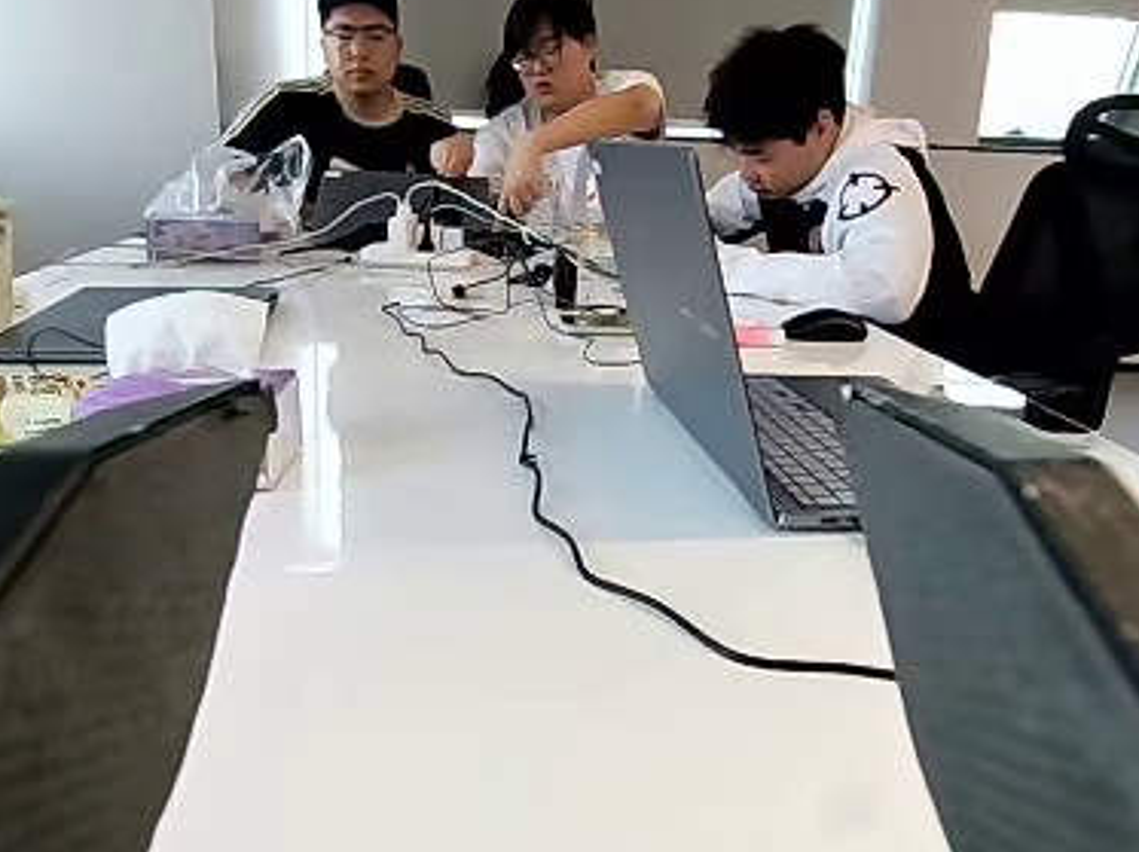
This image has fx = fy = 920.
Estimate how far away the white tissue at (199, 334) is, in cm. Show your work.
Actual size ≈ 10.4 cm
Edge pixels: (105, 334), (264, 334)
Size in pixels = 264 - 105 = 159 px
Depth = focal length · actual size / size in pixels = 920 · 10.4 / 159 = 60.2 cm
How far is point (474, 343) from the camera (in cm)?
101.5
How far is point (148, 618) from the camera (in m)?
0.075
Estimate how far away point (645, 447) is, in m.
0.710
